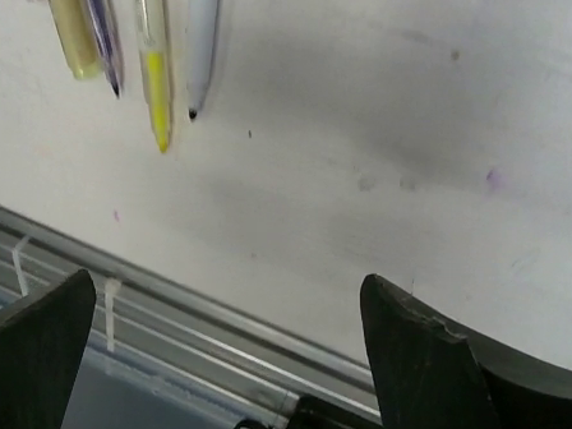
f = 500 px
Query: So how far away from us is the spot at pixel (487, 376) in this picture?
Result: 3.1 in or so.
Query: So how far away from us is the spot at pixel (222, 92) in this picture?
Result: 7.4 in or so.
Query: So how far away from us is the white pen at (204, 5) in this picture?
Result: 6.7 in or so.
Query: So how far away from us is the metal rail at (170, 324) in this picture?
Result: 11.5 in or so.
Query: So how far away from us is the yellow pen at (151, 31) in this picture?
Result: 6.9 in or so.
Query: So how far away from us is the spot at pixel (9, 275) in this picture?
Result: 12.6 in or so.
